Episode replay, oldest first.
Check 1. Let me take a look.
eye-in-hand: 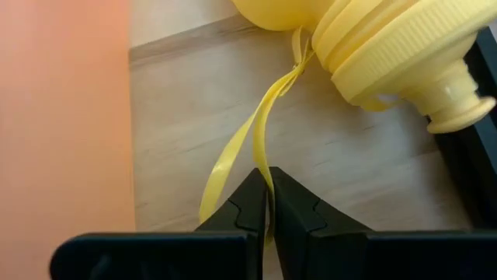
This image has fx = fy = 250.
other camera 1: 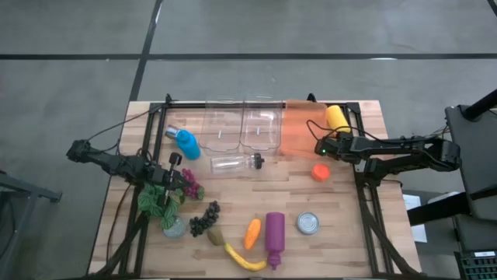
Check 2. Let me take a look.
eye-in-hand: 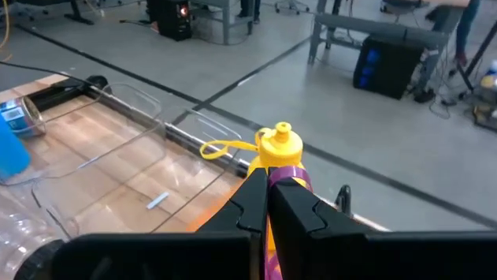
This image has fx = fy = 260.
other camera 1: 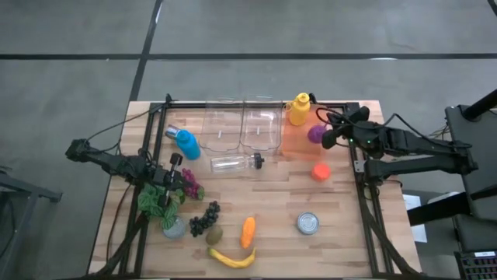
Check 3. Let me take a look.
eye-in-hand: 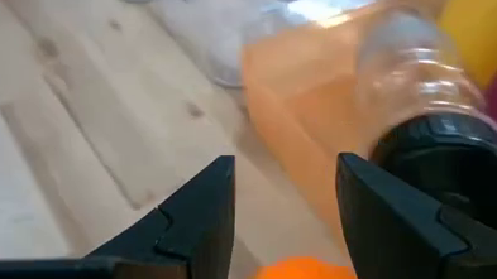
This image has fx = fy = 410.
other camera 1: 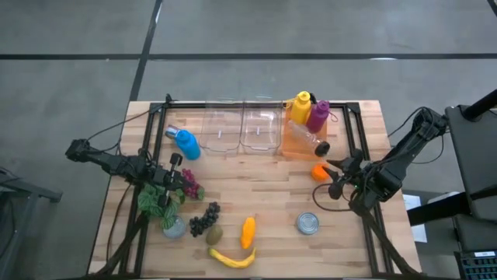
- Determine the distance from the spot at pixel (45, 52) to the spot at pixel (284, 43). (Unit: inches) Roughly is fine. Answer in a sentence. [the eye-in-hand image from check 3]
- A string stretched from the spot at pixel (45, 52) to the spot at pixel (284, 43) would measure 9 inches.
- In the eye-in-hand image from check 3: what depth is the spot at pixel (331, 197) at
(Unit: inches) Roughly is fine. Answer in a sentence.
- The picture puts the spot at pixel (331, 197) at a depth of 10 inches.
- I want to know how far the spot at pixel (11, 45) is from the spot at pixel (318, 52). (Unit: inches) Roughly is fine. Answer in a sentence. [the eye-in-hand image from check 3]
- As the crow flies, the spot at pixel (11, 45) to the spot at pixel (318, 52) is 11 inches.
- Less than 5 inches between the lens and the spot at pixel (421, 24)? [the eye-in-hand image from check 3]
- No.
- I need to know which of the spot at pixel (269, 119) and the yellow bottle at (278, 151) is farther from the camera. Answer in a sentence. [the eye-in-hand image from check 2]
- As for the spot at pixel (269, 119) and the yellow bottle at (278, 151), the farther away is the spot at pixel (269, 119).
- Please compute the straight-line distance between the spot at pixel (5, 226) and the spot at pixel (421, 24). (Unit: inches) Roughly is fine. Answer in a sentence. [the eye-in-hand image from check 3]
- The spot at pixel (5, 226) and the spot at pixel (421, 24) sit about 12 inches from each other.
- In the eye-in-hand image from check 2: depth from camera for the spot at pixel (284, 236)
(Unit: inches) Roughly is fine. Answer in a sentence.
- The camera sees the spot at pixel (284, 236) at a depth of 3 inches.
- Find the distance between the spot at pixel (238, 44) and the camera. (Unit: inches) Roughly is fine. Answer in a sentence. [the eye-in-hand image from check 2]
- Seen from the camera, the spot at pixel (238, 44) lies at a depth of 139 inches.
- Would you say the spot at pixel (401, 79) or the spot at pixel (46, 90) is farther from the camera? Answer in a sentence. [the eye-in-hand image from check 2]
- Given the spot at pixel (401, 79) and the spot at pixel (46, 90), the farther one from the lens is the spot at pixel (401, 79).
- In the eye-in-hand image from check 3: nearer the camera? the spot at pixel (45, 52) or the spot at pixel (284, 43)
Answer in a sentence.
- Of the spot at pixel (45, 52) and the spot at pixel (284, 43), the shallower in depth is the spot at pixel (284, 43).
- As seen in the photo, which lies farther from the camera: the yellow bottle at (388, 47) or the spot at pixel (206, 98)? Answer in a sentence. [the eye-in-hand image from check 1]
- Depth comparison of the yellow bottle at (388, 47) and the spot at pixel (206, 98): the farther is the spot at pixel (206, 98).
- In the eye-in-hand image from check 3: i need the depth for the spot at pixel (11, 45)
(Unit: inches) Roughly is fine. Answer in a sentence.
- The distance from the camera to the spot at pixel (11, 45) is 15 inches.
